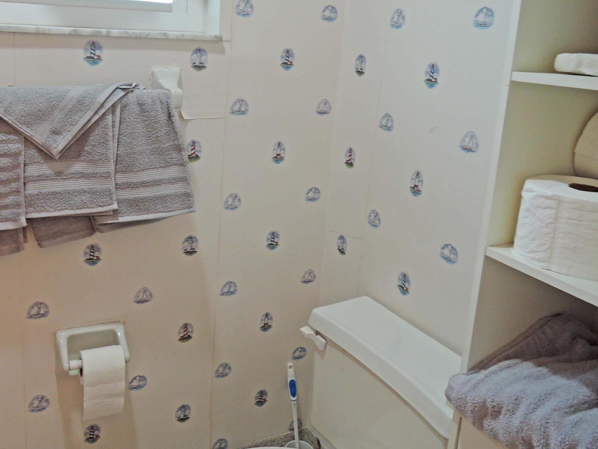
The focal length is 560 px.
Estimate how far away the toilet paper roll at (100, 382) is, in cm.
143.0
